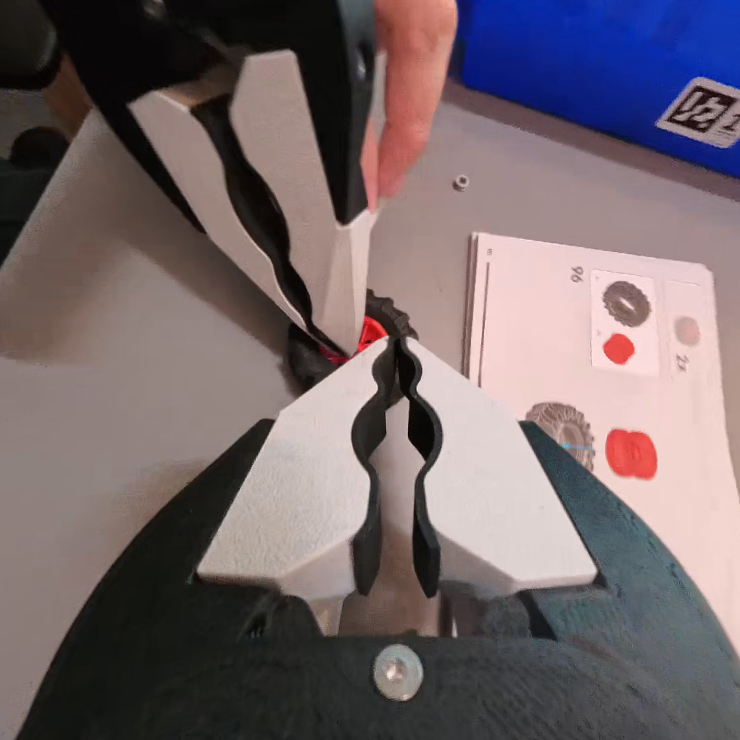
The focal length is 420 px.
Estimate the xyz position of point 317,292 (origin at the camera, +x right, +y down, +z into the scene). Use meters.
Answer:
(-0.016, -0.025, 0.142)

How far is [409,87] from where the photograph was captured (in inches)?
4.78

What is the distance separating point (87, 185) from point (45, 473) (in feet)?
0.460

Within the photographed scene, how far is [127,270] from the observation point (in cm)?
21.0

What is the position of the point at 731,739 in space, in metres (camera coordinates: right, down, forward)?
(0.041, 0.042, 0.044)

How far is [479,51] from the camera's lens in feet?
0.725

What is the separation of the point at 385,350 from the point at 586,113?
0.211 m

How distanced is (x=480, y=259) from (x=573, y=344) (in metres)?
0.062

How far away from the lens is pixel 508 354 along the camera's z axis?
19.7cm

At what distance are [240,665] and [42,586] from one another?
0.174 meters

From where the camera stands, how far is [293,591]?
64mm

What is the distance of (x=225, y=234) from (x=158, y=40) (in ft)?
0.166

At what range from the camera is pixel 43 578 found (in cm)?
17.4

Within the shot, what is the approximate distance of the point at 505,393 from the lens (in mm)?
191

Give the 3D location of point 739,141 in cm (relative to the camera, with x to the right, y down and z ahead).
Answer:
(19.6, -12.0, 21.1)

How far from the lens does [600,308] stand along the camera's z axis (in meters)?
0.205

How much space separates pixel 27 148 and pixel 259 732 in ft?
1.200

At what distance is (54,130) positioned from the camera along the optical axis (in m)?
0.299
